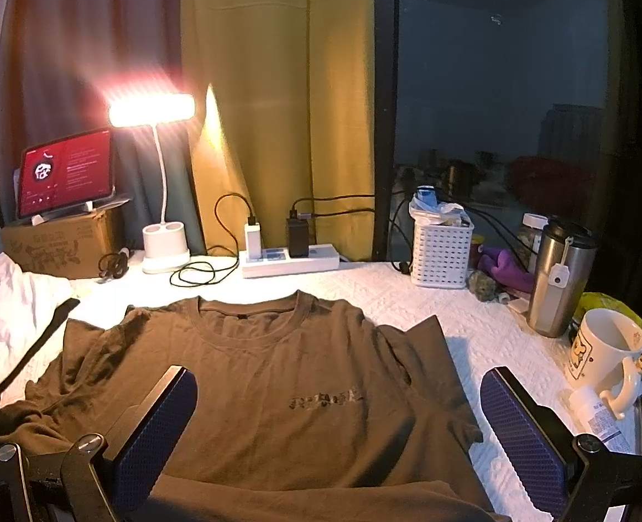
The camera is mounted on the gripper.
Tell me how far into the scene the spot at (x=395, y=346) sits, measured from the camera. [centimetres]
Around 41.1 centimetres.
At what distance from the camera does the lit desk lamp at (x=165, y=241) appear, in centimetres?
Around 65.4 centimetres.
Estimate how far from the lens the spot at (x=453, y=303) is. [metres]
Around 0.525 metres.
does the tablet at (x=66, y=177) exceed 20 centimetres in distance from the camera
Yep.
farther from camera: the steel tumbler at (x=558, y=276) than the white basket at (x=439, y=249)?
Nope.
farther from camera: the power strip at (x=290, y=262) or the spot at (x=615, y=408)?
The power strip at (x=290, y=262).
